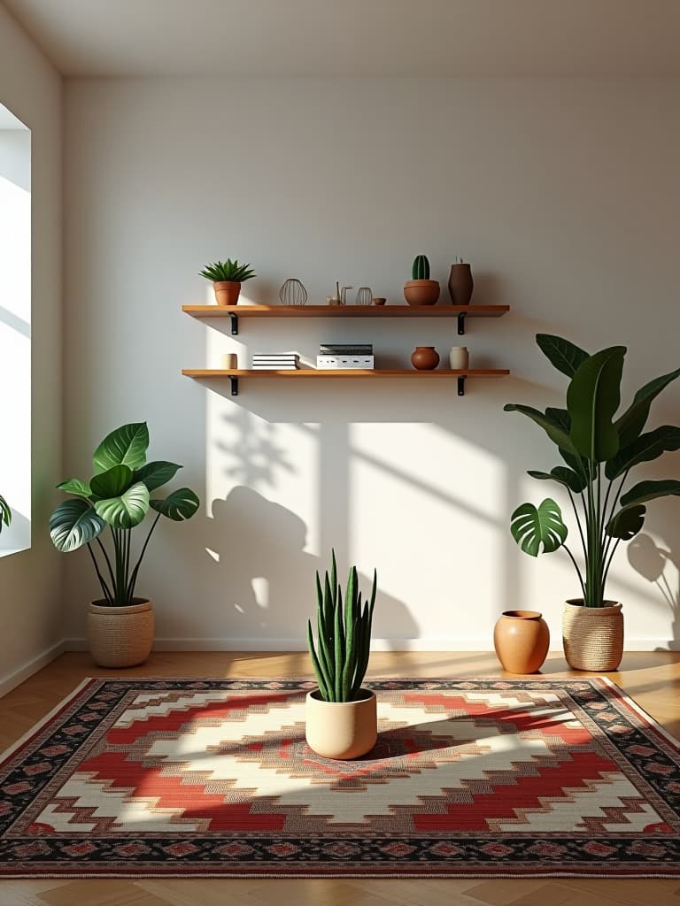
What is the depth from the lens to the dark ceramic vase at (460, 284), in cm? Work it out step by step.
Edge pixels: (460, 261), (460, 306)
True size across the view: about 23.1 cm
Size in pixels = 306 - 261 = 45 px
Focal length: about 940 px
Distance from the camera = focal length * true size / size in pixels = 940 * 23.1 / 45 = 482.5 cm
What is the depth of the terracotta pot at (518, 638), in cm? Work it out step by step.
Edge pixels: (521, 610), (521, 675)
True size across the view: about 30.8 cm
Size in pixels = 675 - 610 = 65 px
Distance from the camera = focal length * true size / size in pixels = 940 * 30.8 / 65 = 445.4 cm
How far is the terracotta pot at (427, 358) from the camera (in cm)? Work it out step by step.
Edge pixels: (410, 359), (440, 359)
True size across the view: about 15.4 cm
Size in pixels = 440 - 410 = 30 px
Distance from the camera = focal length * true size / size in pixels = 940 * 15.4 / 30 = 482.5 cm
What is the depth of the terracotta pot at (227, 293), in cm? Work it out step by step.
Edge pixels: (213, 289), (241, 289)
True size across the view: about 14.6 cm
Size in pixels = 241 - 213 = 28 px
Distance from the camera = focal length * true size / size in pixels = 940 * 14.6 / 28 = 490.1 cm
